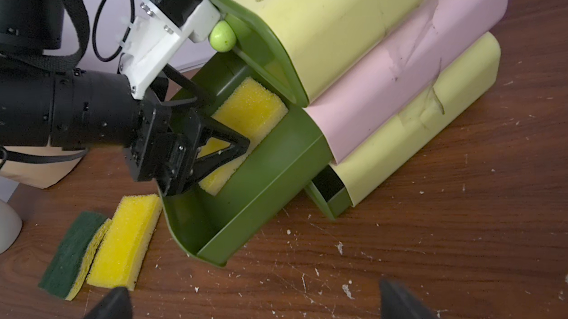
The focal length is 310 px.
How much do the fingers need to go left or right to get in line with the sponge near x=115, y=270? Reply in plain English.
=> I'd say 167 mm left.
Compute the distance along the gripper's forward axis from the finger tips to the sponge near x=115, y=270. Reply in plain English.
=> 211 mm in the pointing direction.
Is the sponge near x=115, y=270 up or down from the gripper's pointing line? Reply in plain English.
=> Go down.
